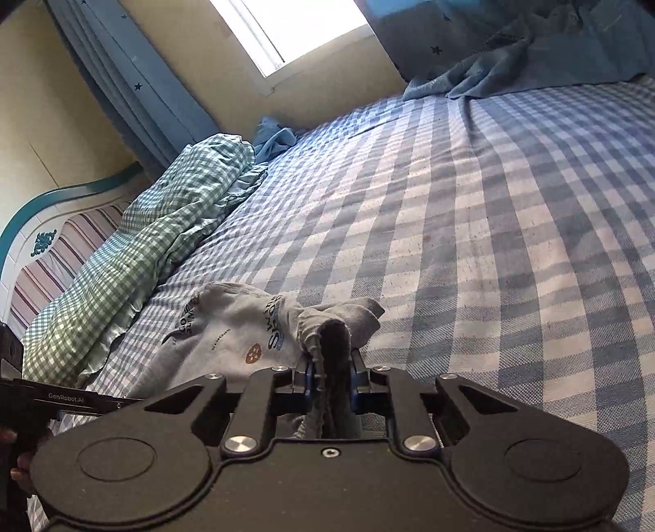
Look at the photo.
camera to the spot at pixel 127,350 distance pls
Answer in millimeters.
about 476 mm
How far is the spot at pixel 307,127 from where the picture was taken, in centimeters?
about 107.8 cm
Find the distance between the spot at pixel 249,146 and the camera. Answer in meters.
about 0.789 m
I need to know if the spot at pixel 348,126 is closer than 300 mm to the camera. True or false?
false
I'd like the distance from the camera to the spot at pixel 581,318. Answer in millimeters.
about 137 mm
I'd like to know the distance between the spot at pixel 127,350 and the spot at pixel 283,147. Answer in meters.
about 0.829 m
